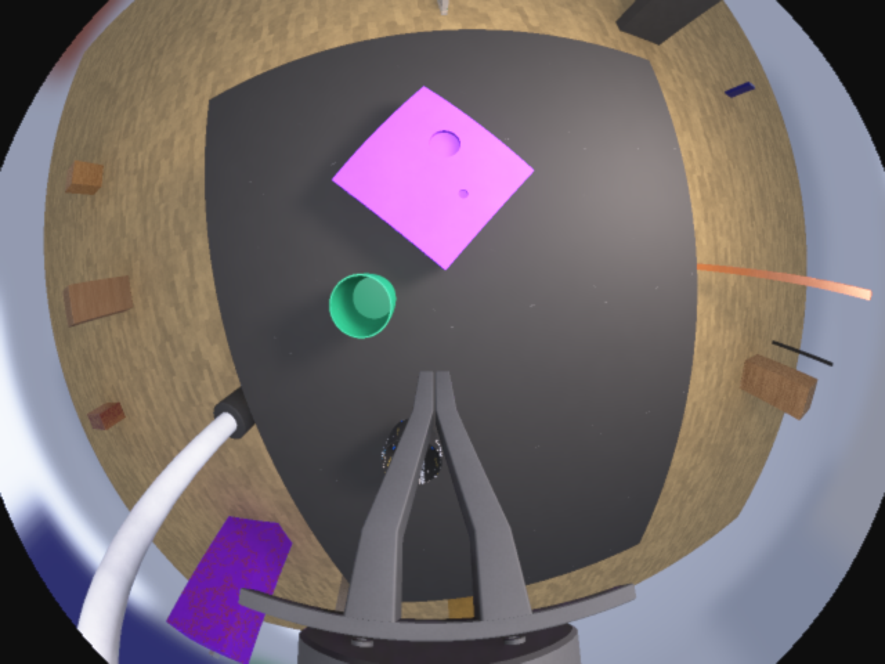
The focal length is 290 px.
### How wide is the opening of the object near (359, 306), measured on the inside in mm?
80

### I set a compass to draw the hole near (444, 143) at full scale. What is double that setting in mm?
46

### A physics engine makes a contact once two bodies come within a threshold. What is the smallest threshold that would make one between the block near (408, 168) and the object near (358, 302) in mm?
65

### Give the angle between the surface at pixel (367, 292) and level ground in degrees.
0

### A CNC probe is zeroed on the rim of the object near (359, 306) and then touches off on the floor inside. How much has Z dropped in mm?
100

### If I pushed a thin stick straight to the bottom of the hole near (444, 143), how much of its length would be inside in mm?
9

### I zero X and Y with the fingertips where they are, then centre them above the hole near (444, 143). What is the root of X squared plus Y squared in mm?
230

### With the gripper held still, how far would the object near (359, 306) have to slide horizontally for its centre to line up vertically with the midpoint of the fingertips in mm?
89

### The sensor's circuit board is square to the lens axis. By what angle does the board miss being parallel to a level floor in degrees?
14

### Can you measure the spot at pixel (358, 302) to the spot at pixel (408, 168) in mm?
224

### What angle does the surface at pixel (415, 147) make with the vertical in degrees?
90

